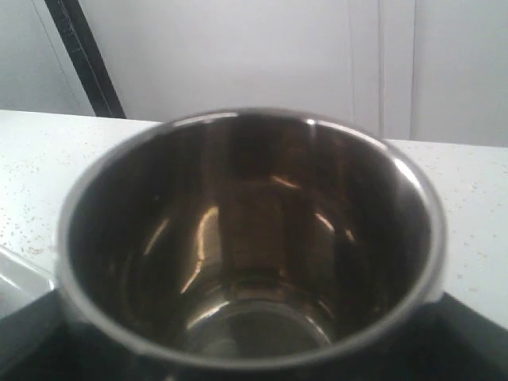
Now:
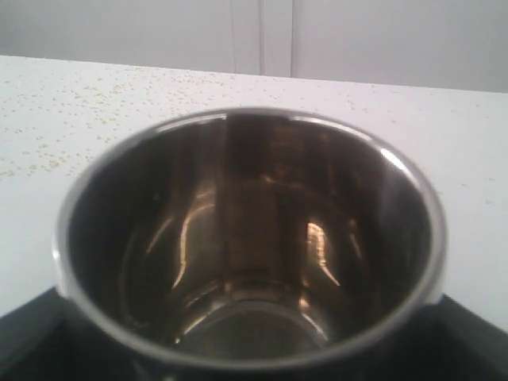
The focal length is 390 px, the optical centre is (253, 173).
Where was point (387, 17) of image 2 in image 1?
out of view
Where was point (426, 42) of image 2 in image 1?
out of view
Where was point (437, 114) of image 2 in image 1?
out of view
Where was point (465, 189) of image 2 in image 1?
out of view
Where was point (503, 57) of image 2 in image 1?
out of view
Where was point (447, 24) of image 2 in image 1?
out of view
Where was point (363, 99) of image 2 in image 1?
out of view
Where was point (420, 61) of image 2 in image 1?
out of view
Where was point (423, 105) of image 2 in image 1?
out of view
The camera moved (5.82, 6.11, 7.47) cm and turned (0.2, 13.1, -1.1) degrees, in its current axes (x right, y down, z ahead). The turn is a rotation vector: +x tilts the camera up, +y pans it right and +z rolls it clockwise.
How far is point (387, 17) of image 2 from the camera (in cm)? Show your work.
Same point in image 1: out of view, so can't triangulate
Estimated depth: about 69.4 cm
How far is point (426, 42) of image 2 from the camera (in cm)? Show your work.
Same point in image 1: out of view, so can't triangulate
Estimated depth: about 69.9 cm
